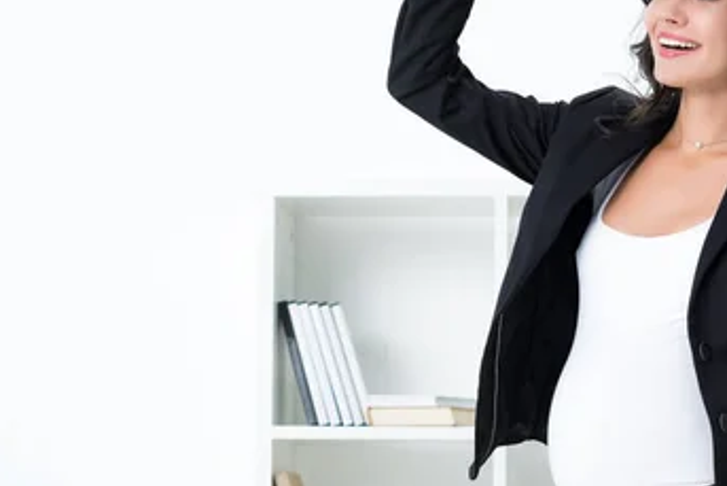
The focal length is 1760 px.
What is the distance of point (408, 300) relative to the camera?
3.50 m

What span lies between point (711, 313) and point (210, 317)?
1.69 m

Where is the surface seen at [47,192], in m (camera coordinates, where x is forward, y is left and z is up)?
(3.63, 0.65, 0.10)

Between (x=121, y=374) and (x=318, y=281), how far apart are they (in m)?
0.45

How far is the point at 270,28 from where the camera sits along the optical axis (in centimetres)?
356

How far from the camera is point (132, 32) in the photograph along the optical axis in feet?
11.8

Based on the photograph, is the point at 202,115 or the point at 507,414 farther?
the point at 202,115

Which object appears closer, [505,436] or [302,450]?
[505,436]

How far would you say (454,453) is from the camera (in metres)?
3.51

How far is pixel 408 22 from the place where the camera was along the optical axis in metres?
2.25

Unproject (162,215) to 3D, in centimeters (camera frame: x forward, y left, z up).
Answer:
(358, 41, 6)

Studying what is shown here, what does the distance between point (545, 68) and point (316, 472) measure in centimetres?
92

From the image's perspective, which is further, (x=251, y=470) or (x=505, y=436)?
(x=251, y=470)

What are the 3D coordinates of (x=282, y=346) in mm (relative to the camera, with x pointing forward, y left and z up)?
(3169, 145, -187)

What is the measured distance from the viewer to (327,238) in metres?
3.52

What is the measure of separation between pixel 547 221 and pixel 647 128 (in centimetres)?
22

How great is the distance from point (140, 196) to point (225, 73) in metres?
0.30

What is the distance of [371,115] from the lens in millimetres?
3525

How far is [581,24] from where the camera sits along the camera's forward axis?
347 centimetres

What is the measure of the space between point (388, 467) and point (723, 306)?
1586mm

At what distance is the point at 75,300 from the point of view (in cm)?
360
